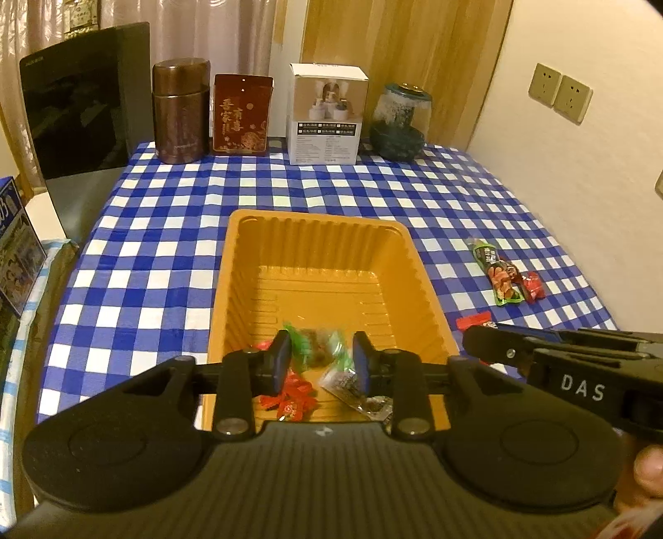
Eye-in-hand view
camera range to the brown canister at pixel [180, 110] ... 45.9 cm
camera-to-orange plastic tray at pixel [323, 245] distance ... 37.1 cm
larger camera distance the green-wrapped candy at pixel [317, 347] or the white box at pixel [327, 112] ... the white box
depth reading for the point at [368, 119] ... 66.7 cm
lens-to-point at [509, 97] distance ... 59.2 cm
